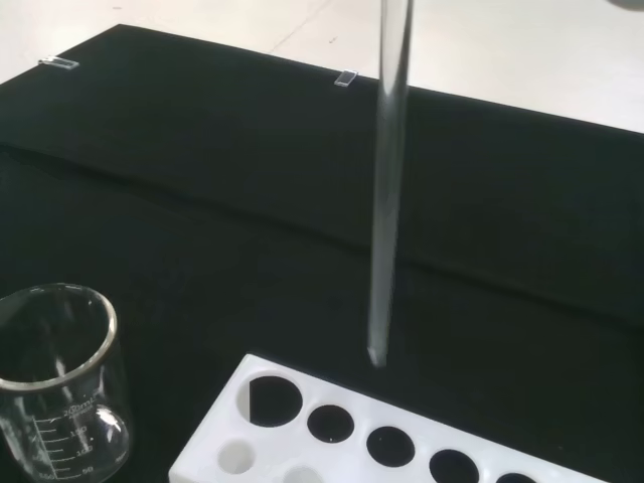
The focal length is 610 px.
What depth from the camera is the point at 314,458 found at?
0.866 ft

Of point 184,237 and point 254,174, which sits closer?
point 184,237

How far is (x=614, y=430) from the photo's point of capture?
39.4 cm

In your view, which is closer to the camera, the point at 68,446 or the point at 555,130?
the point at 68,446

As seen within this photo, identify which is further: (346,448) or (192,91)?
(192,91)

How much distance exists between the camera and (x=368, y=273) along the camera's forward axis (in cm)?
49.5

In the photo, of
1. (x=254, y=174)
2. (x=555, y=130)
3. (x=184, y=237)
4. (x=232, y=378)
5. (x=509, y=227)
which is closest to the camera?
(x=232, y=378)

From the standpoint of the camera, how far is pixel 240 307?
45.5cm

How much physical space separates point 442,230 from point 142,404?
11.51 inches

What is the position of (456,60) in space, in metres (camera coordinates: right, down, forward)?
(0.436, -0.604, 2.056)

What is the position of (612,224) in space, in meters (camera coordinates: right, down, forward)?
(0.264, -0.016, 0.570)

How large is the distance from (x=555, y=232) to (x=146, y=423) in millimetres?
381

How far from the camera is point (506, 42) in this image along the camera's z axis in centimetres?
213.9

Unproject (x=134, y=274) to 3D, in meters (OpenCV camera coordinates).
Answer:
(-0.147, 0.025, 0.475)

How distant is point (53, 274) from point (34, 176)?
5.59 inches

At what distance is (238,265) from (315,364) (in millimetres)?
116

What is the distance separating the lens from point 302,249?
1.681ft

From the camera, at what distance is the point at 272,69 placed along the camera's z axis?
79.4 cm

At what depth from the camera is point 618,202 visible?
23.69 inches

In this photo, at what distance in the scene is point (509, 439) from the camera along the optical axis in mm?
383

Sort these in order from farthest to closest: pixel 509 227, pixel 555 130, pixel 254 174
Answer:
pixel 555 130 → pixel 254 174 → pixel 509 227

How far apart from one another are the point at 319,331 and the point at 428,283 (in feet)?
0.340

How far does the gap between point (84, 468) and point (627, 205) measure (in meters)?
0.522
